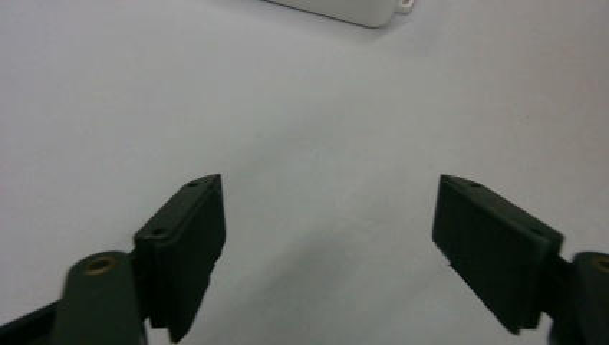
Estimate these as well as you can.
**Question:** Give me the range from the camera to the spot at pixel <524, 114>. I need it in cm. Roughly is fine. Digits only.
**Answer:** 18

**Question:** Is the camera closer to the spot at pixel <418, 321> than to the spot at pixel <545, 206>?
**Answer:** yes

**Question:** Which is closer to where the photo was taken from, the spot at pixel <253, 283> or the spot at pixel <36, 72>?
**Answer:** spot at pixel <253, 283>

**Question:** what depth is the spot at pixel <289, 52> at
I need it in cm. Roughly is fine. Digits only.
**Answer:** 21

